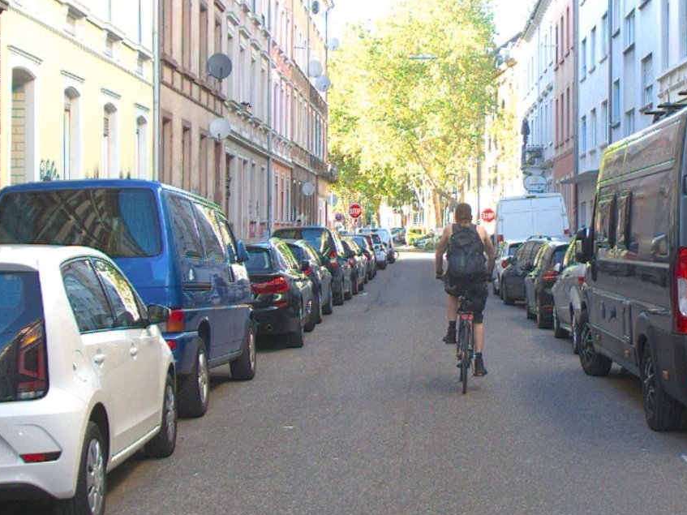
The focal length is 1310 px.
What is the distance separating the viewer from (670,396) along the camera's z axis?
1017cm

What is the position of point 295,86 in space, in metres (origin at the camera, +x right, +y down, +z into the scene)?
(-2.18, -7.51, 60.42)

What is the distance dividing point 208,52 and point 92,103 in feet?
42.3

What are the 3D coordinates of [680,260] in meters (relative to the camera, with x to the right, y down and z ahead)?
(2.42, 0.02, 9.27)

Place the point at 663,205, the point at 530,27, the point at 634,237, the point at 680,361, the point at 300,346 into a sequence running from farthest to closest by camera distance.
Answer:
the point at 530,27
the point at 300,346
the point at 634,237
the point at 663,205
the point at 680,361

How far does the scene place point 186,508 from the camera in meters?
7.58

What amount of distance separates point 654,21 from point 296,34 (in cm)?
3092

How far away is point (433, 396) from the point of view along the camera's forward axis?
1213 cm

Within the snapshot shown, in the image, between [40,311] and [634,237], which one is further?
[634,237]

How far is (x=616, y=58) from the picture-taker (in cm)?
3973

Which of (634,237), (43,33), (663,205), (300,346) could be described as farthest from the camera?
(43,33)

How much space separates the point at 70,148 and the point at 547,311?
8.74m

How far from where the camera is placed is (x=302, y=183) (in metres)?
64.4

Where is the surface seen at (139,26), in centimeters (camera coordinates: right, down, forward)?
(-439, -476, 2868)

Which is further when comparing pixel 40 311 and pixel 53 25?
pixel 53 25

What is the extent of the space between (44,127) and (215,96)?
16.9 meters

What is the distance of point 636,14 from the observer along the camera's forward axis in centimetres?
3568

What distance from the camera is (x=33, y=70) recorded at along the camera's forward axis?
20.4 m

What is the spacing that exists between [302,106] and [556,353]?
4851 centimetres

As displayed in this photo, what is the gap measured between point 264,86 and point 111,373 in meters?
42.7

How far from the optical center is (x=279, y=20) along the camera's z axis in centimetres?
5433

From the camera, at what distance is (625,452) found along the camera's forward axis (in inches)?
367

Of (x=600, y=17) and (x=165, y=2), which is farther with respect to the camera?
(x=600, y=17)
